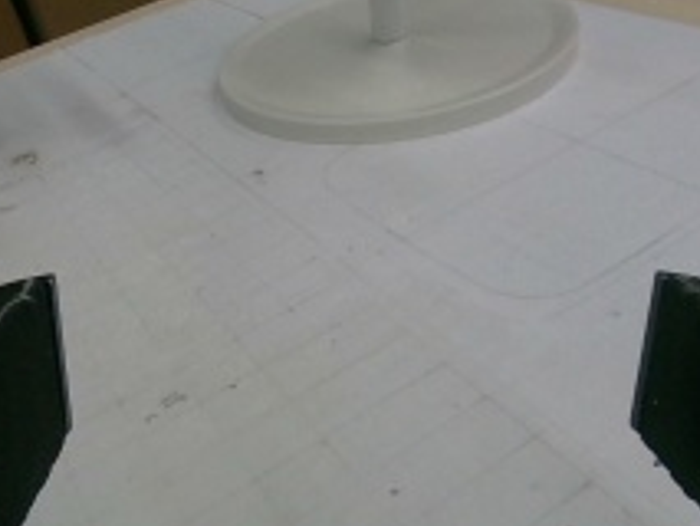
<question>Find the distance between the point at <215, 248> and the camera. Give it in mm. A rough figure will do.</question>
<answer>305</answer>
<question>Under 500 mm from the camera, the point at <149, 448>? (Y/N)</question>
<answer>Y</answer>
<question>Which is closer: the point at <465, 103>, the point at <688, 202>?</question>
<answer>point at <688, 202></answer>
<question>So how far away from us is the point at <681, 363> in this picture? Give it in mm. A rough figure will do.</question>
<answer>95</answer>
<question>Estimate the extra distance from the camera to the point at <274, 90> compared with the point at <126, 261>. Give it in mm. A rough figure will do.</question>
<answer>92</answer>
